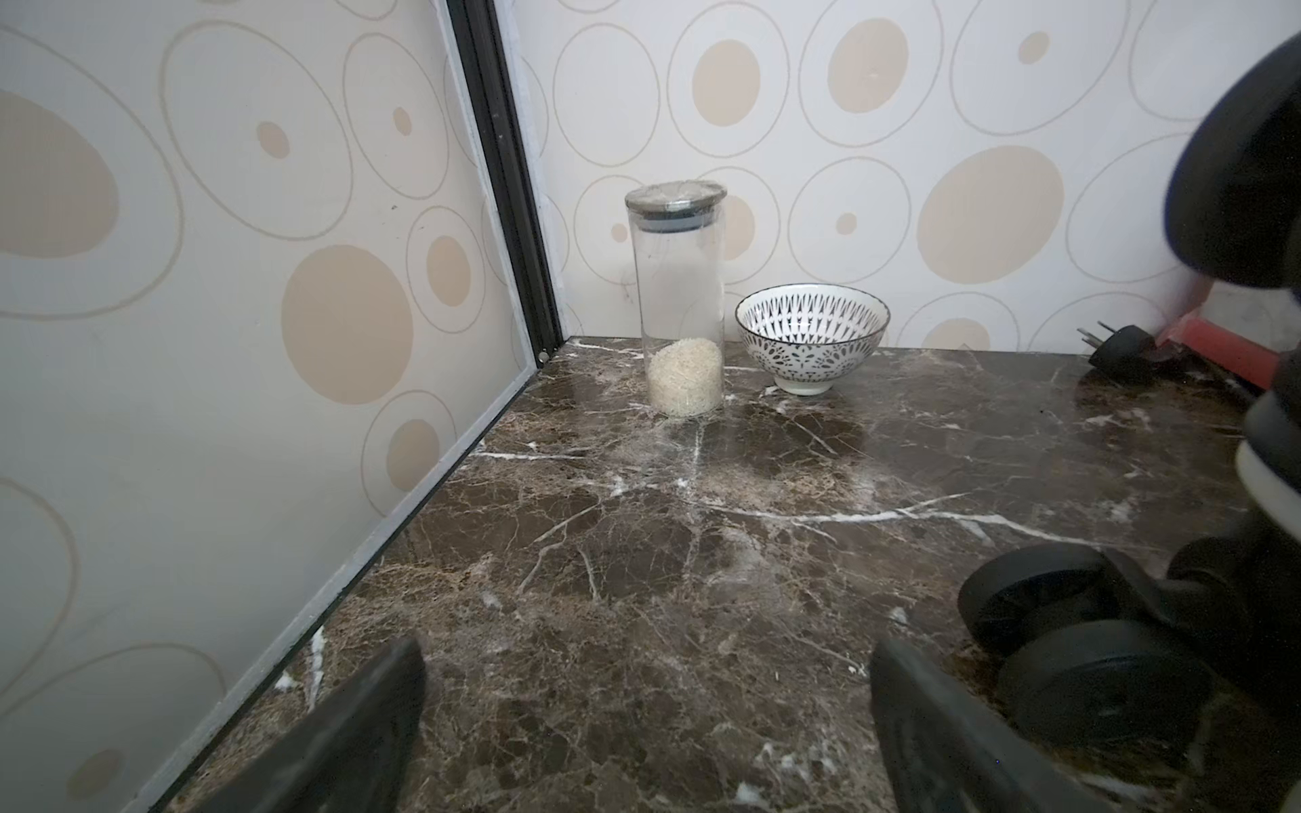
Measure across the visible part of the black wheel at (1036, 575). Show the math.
Actual size: about 5.2 cm
Endpoints: (970, 631), (1075, 544)
Size in pixels = sqrt((1075 - 970)^2 + (631 - 544)^2) = 136 px
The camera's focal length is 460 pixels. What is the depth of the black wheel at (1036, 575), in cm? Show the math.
Depth = focal length * actual size / size in pixels = 460 * 5.2 / 136 = 17.6 cm
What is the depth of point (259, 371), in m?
0.27
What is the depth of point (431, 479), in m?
0.39
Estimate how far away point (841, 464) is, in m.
0.30
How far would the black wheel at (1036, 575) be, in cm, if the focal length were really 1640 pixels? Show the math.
Depth = focal length * actual size / size in pixels = 1640 * 5.2 / 136 = 62.7 cm
